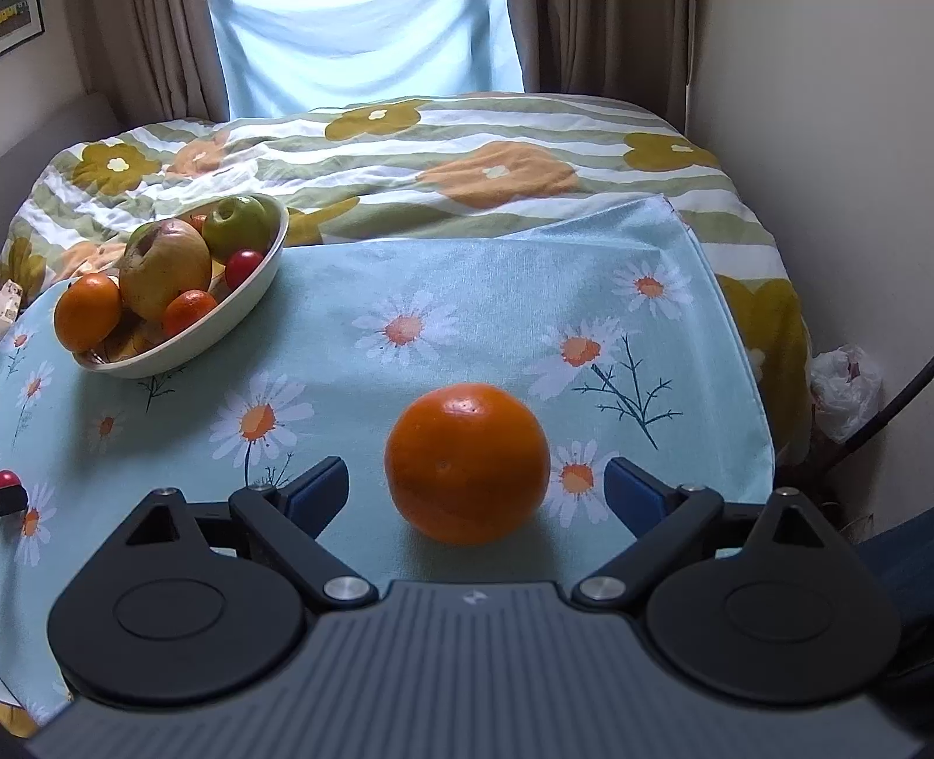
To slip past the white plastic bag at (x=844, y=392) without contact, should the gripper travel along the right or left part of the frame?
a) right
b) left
b
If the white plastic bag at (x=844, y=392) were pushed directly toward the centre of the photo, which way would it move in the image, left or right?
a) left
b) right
a
